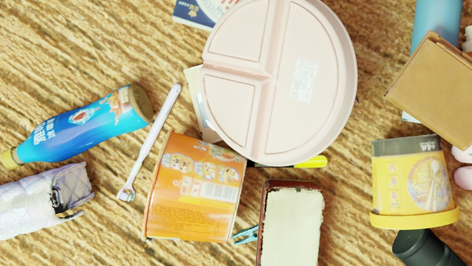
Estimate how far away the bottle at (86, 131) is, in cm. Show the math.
Edge pixels: (1, 162), (150, 99)
Real size across the view ≈ 23.1 cm
Size in pixels = √((150 − 1)² + (162 − 99)²) = 162 px
Focal length ≈ 520 px
Depth = focal length × real size ÷ size in pixels = 520 × 23.1 ÷ 162 = 74.1 cm
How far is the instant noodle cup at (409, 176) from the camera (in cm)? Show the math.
Edge pixels: (416, 135), (415, 229)
Real size across the view ≈ 12.7 cm
Size in pixels = √((416 − 415)² + (229 − 135)²) = 94 px
Depth = focal length × real size ÷ size in pixels = 520 × 12.7 ÷ 94 = 70.3 cm
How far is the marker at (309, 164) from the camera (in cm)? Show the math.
Edge pixels: (247, 161), (328, 161)
Real size across the view ≈ 11.8 cm
Size in pixels = 328 − 247 = 81 px
Depth = focal length × real size ÷ size in pixels = 520 × 11.8 ÷ 81 = 75.8 cm
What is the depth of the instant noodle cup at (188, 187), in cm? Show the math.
Edge pixels: (173, 131), (148, 239)
Real size across the view ≈ 15.0 cm
Size in pixels = √((173 − 148)² + (239 − 131)²) = 111 px
Depth = focal length × real size ÷ size in pixels = 520 × 15.0 ÷ 111 = 70.3 cm
